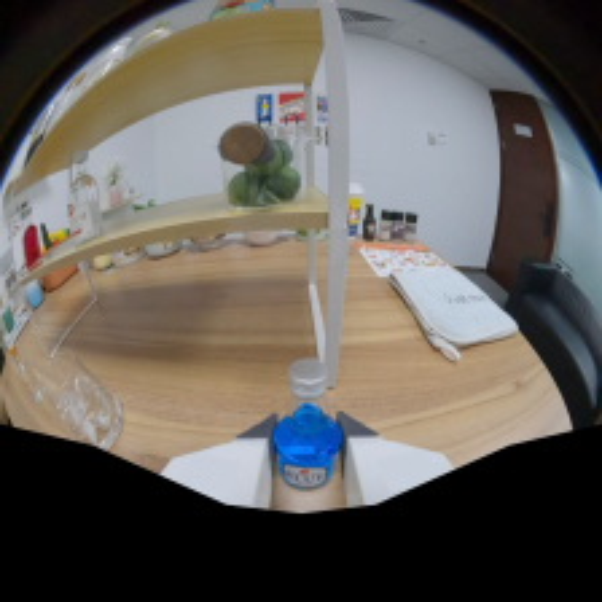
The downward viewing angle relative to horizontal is 32°.
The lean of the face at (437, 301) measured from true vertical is 88°.
